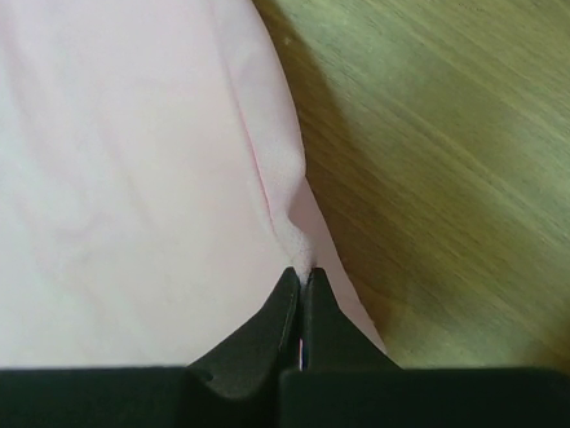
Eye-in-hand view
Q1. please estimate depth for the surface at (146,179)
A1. Close to 24.9 centimetres.

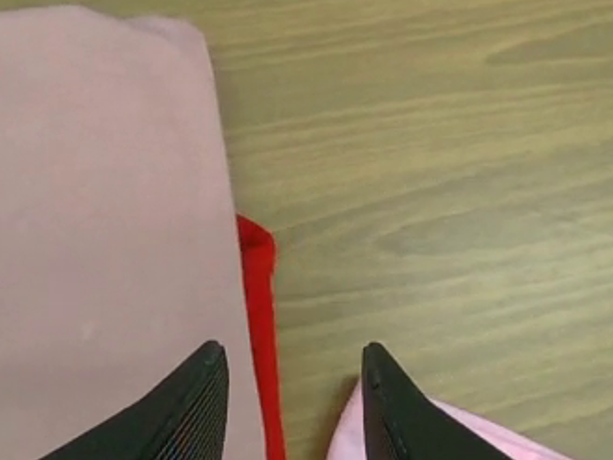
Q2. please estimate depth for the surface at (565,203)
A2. Close to 31.0 centimetres.

